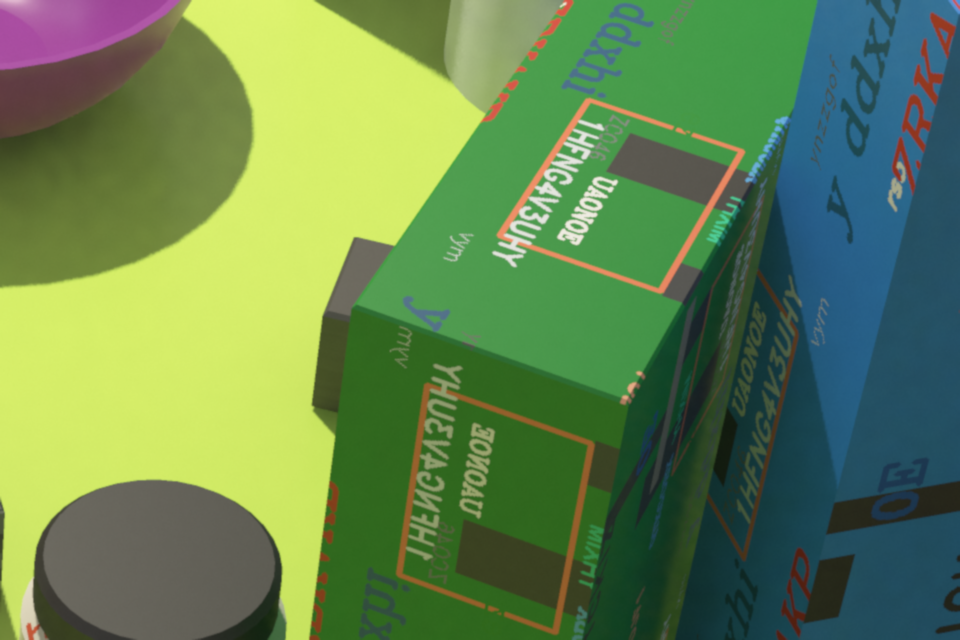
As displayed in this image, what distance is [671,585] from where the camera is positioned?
0.886 meters

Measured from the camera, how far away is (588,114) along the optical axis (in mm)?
808

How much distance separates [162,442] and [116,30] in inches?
7.08

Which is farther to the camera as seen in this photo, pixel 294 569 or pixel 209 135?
pixel 209 135

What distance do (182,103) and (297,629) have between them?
0.770 feet

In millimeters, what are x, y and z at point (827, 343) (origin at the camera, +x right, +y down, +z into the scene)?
(78, 5, 790)

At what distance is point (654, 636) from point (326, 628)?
4.46 inches

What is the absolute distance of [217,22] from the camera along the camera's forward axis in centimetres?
116.8

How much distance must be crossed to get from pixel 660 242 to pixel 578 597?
0.080 meters

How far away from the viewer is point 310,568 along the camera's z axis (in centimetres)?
97.9

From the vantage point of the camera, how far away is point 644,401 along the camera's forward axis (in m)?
0.751

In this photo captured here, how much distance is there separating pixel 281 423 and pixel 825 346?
0.881 feet

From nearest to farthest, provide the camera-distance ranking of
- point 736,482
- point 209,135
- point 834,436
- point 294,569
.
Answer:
1. point 834,436
2. point 736,482
3. point 294,569
4. point 209,135

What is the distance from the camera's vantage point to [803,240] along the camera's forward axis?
794 mm

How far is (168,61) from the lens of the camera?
1148 millimetres

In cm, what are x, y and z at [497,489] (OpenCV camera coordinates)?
(0.4, 3.6, 76.1)

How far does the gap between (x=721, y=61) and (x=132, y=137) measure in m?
0.331

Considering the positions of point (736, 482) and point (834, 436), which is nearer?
point (834, 436)

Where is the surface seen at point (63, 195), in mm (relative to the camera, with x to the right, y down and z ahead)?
(-128, -38, 1089)

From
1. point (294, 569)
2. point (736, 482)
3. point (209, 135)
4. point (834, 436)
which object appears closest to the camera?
point (834, 436)

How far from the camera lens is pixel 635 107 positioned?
81.2 cm

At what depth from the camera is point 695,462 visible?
85.4 cm

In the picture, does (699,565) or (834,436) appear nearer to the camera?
(834,436)
